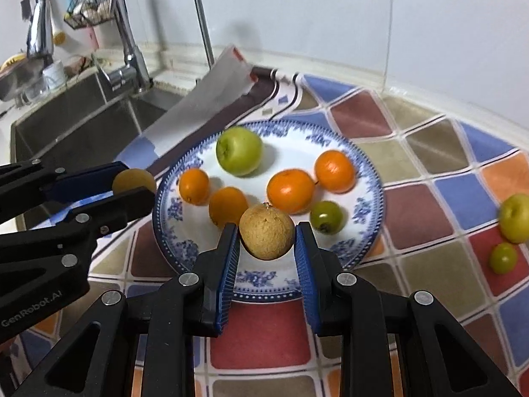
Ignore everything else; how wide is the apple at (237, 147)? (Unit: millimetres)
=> ~48 millimetres
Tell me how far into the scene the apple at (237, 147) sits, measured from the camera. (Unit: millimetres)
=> ~249 millimetres
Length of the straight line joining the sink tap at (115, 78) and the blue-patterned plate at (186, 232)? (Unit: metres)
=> ~0.424 metres
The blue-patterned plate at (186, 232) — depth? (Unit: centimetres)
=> ~21.8 centimetres
